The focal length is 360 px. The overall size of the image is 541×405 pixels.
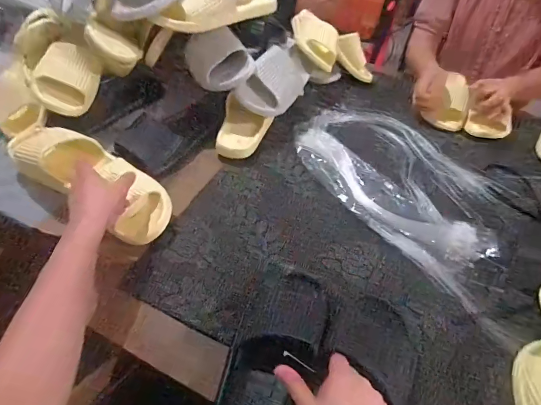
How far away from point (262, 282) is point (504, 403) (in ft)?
1.131

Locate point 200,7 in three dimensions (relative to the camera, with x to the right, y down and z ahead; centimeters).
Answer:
(-12.9, -35.7, 65.8)

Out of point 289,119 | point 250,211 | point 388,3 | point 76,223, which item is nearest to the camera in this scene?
point 76,223

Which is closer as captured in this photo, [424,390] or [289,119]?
[424,390]

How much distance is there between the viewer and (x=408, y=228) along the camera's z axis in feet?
2.143

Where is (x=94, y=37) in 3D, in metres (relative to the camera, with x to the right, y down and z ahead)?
(-0.313, -0.294, 0.636)

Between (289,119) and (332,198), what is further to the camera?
(289,119)

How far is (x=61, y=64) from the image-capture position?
2.224 feet

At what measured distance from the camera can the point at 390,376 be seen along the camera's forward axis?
18.65 inches

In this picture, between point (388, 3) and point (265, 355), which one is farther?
point (388, 3)

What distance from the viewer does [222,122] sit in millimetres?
777

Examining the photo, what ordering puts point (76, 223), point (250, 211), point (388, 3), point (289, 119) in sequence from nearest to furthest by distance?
1. point (76, 223)
2. point (250, 211)
3. point (289, 119)
4. point (388, 3)

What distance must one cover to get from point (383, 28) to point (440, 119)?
2.563 ft

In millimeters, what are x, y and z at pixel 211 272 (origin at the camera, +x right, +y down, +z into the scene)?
(-90, 106, 550)

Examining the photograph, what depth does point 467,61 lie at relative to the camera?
42.58 inches

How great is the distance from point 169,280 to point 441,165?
598mm

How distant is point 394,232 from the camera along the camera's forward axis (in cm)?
64.5

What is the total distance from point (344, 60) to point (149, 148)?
0.562m

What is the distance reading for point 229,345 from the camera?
47.7cm

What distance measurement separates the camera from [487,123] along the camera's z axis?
2.750 feet

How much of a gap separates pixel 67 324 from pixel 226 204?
312 mm

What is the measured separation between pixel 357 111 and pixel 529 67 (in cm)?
56.4

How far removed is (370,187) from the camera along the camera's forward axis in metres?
0.707
